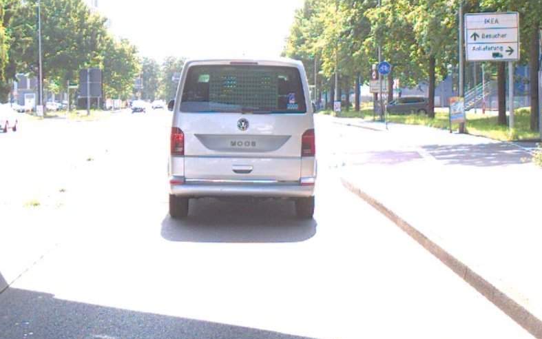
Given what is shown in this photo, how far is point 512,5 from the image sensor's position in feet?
130

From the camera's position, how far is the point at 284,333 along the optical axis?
7.40 meters

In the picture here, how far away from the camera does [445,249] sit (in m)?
10.7

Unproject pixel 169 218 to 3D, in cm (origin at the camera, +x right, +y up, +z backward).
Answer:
(-121, -55, -1333)

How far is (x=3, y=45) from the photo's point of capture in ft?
261

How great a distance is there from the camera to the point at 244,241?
12.1 metres

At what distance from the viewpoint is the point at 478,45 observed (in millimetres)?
34208

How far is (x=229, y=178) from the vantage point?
1275 cm

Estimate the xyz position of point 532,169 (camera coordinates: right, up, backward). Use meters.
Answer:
(4.88, 0.02, -20.81)

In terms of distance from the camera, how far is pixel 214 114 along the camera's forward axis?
12723mm

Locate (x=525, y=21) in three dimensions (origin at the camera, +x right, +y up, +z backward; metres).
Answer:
(9.40, 5.21, -40.78)

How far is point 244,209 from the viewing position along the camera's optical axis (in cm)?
1284
